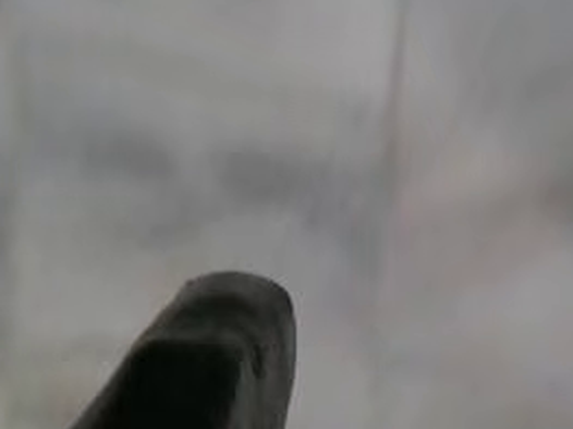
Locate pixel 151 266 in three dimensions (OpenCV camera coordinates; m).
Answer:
(-0.097, 0.039, 0.672)

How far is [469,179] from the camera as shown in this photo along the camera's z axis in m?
0.637

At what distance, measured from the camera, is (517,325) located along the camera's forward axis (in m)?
0.620

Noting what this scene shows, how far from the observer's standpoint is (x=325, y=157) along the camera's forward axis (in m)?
0.657

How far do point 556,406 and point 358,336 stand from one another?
0.492 feet

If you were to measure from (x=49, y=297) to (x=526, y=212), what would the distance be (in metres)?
0.356

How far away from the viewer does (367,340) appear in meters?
0.638

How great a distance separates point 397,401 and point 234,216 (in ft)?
0.588

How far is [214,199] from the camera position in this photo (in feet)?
2.193

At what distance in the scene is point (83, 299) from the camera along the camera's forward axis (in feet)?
2.233

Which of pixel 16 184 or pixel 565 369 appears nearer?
pixel 565 369

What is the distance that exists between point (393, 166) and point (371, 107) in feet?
0.152

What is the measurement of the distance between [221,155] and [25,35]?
199 mm

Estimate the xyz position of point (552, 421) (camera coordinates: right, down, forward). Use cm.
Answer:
(18.8, 14.7, 60.9)

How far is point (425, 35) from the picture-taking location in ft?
2.149

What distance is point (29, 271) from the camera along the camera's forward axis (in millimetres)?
694

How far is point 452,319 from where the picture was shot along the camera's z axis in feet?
2.062

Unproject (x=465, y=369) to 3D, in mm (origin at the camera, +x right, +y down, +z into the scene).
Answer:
(127, 110, 623)

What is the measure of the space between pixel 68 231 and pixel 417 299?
263mm
